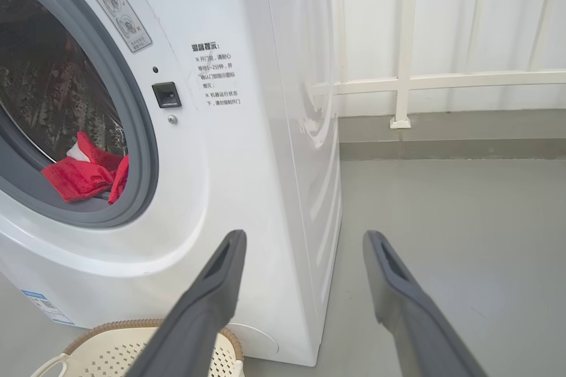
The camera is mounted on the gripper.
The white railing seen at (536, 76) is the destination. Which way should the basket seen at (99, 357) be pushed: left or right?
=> right
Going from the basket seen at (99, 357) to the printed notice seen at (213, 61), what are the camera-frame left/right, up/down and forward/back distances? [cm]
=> right: 23.6, up: 33.9 and back: 22.6
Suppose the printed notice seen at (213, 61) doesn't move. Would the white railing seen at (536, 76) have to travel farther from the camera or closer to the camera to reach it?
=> closer
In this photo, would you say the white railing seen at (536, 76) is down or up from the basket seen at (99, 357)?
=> up
